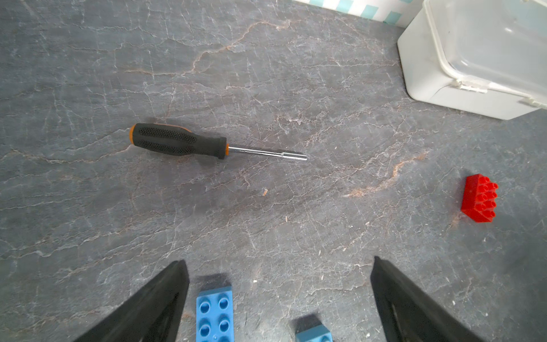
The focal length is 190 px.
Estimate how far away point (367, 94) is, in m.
0.322
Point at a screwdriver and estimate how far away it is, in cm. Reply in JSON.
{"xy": [168, 139], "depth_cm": 19.4}
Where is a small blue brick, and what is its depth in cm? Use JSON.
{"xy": [215, 301], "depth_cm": 17.3}
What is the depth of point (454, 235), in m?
0.276
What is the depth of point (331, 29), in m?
0.349
